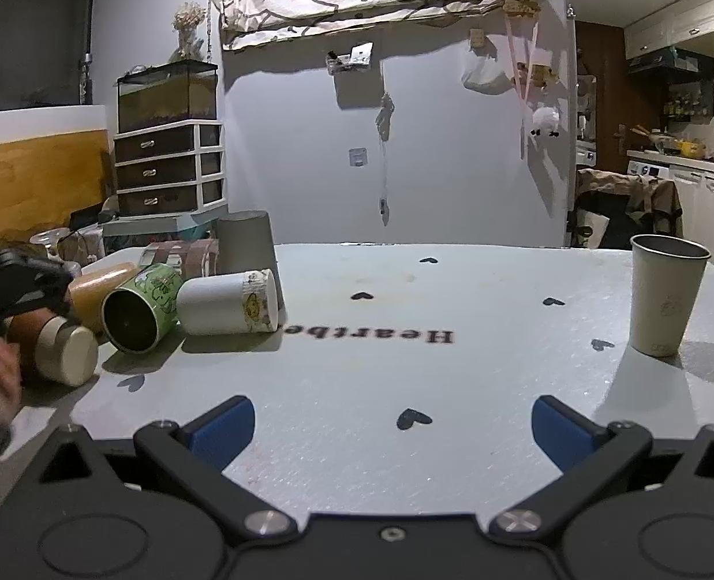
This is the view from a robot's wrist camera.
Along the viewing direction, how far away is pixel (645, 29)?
2.09 m
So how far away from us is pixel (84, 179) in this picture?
1.31 m
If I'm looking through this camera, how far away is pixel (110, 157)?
1.44 m
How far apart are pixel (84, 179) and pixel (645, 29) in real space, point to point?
3.42 m
